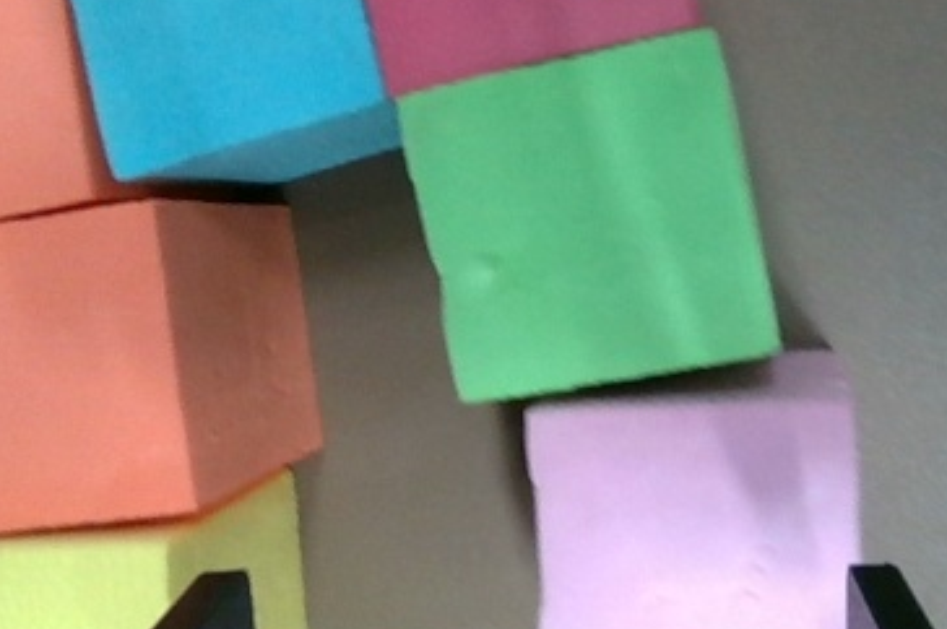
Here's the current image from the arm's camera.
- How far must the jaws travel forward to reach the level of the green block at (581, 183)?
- 25 millimeters
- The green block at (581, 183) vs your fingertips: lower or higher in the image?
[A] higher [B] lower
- A
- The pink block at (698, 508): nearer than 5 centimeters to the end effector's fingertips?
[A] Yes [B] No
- A
